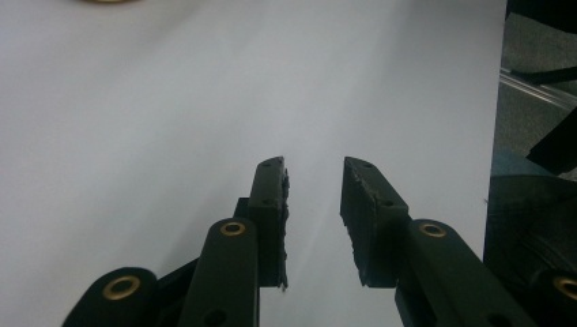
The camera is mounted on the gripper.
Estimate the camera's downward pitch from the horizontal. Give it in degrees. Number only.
62
